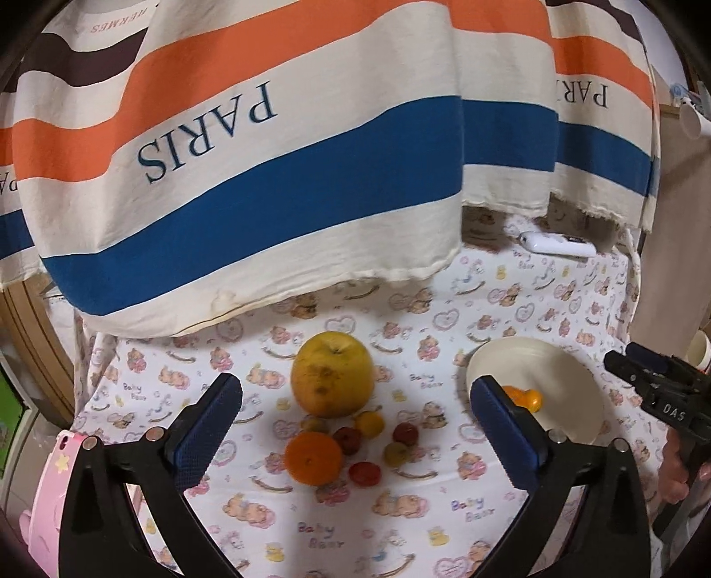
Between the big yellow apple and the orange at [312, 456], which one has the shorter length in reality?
orange
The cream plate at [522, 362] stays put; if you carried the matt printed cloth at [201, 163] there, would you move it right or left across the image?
right
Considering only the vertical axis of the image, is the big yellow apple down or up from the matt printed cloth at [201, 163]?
down
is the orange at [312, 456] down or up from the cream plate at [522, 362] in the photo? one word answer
down
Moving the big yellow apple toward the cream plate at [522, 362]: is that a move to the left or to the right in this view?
right
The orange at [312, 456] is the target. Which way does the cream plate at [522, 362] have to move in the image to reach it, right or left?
left
